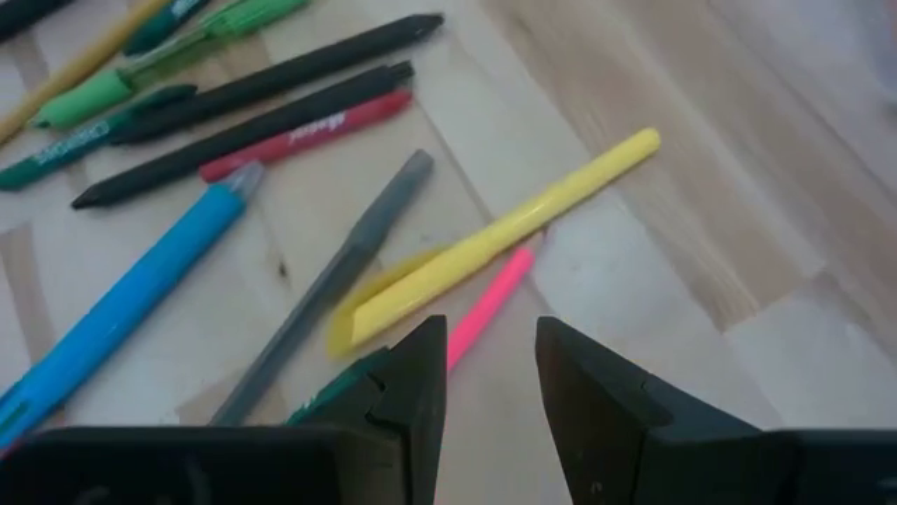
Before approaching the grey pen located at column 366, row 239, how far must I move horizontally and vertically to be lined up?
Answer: 1.6 in to the left, 0.1 in up
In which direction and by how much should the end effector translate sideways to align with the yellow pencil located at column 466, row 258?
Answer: 0.2 in to the left
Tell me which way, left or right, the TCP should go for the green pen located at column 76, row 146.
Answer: left
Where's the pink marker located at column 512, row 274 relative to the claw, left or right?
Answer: right
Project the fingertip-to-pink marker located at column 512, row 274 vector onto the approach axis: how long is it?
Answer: about 1.9 in
